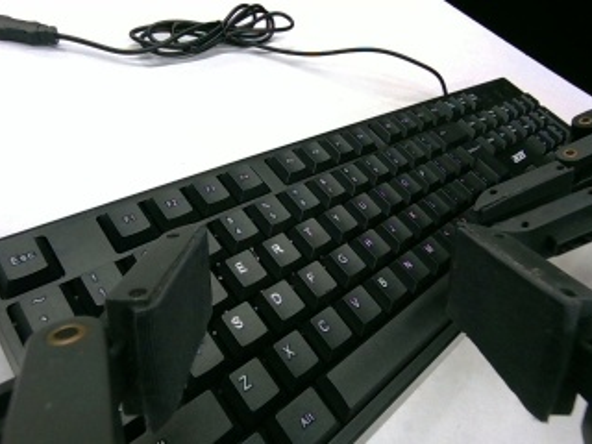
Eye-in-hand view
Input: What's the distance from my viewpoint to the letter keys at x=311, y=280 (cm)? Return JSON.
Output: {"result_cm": 16.6}
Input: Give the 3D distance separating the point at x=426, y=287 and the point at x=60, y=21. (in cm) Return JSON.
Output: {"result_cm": 28.6}
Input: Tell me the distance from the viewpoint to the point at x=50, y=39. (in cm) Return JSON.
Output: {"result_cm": 24.5}
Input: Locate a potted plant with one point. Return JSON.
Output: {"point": null}
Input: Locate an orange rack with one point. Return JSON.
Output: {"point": null}
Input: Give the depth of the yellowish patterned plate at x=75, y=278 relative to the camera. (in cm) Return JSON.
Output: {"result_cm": null}
